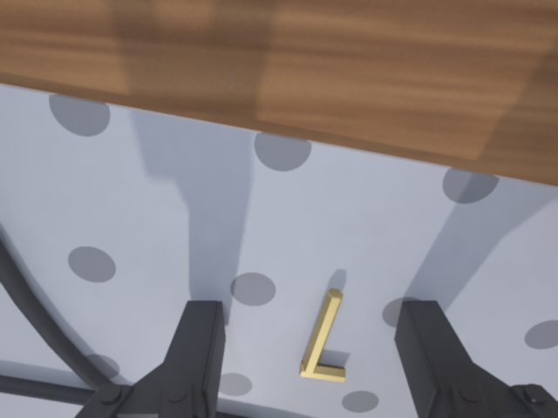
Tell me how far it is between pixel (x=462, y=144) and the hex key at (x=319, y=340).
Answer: 70 mm.
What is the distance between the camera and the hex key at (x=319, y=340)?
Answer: 125 mm.
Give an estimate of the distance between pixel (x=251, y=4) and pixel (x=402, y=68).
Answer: 34 mm.
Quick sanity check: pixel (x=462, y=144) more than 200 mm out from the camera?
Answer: Nope.
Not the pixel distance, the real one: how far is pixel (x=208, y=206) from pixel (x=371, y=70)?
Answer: 52 mm.
